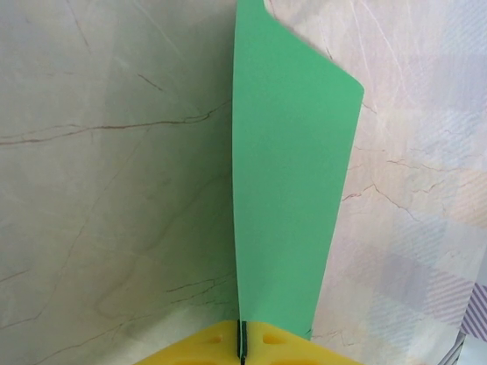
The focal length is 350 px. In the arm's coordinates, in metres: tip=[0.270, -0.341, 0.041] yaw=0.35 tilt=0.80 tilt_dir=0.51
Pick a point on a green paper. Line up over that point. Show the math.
Green paper: pixel (296, 104)
Spot straight below the gripper: (189, 306)
Error right in the picture ≈ 0.045 m
Error up in the picture ≈ 0.059 m
Picture right, in the arm's axes = (cos(yaw), sin(yaw)) = (cos(0.35), sin(0.35)) = (0.939, 0.343)
Picture up, in the arm's axes = (-sin(yaw), cos(yaw)) = (-0.343, 0.939)
Move = error right × picture right + error up × picture up = 0.045 × (0.939, 0.343) + 0.059 × (-0.343, 0.939) = (0.022, 0.071) m
Target = tip + move = (0.270, -0.341) + (0.022, 0.071) = (0.292, -0.270) m
Length of the move = √(0.022² + 0.071²) = 0.074 m
Lined up already (within 0.02 m)? 0.074 ≥ 0.02, so no
